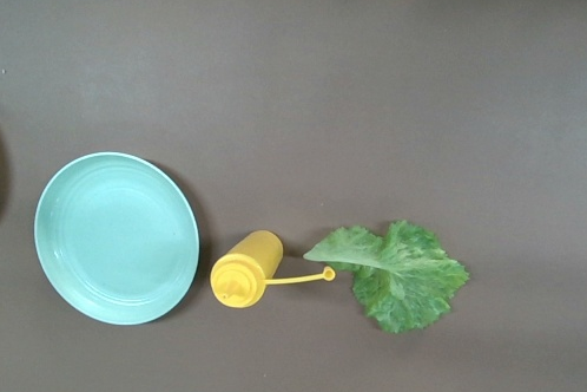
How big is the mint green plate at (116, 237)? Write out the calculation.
Real size ≈ 19.9 cm
Opposite edges: (117, 152), (117, 324)
Apparent size = 324 - 152 = 172 px
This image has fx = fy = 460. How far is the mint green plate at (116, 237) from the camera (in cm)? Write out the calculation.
Depth = focal length · real size / apparent size = 460 · 19.9 / 172 = 53.2 cm
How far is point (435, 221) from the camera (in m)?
0.490
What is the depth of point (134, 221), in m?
0.530
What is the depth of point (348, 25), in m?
0.462
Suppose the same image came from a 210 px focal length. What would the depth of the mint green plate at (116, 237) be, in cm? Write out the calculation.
Depth = focal length · real size / apparent size = 210 · 19.9 / 172 = 24.3 cm
